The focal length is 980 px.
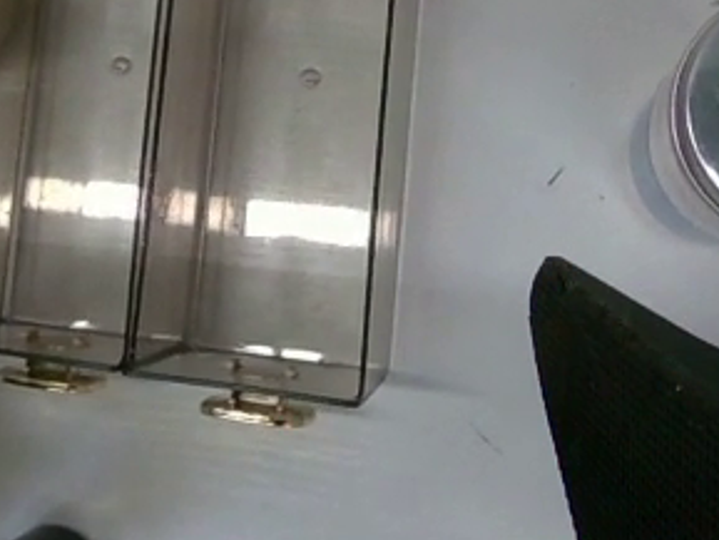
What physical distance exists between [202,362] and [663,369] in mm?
269

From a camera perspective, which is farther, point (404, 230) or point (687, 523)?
point (404, 230)

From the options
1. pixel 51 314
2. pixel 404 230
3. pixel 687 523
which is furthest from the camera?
pixel 51 314

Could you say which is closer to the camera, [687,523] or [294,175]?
[687,523]

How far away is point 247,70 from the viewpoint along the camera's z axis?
0.377 metres

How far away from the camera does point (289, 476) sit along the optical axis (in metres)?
0.378

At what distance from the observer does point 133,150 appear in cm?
38.7

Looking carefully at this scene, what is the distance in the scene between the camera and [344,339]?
0.373 m

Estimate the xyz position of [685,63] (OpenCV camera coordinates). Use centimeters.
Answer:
(7.0, -4.5, 21.4)

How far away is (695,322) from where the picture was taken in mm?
353

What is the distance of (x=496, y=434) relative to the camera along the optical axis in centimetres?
36.5

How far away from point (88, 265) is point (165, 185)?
46mm

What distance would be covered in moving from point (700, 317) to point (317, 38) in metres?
0.172

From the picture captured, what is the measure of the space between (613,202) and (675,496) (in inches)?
10.55

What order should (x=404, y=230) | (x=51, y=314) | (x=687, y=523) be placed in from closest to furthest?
(x=687, y=523)
(x=404, y=230)
(x=51, y=314)

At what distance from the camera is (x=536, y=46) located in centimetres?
35.9

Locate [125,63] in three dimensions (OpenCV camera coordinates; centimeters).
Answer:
(-9.5, -8.4, 38.6)

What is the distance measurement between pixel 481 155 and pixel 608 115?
4.7 centimetres

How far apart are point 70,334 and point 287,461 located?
98mm

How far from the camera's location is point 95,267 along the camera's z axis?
390mm

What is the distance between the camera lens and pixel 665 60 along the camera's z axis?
0.352 m

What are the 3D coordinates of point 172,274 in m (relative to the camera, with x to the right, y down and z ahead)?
(-0.074, 0.002, 0.384)
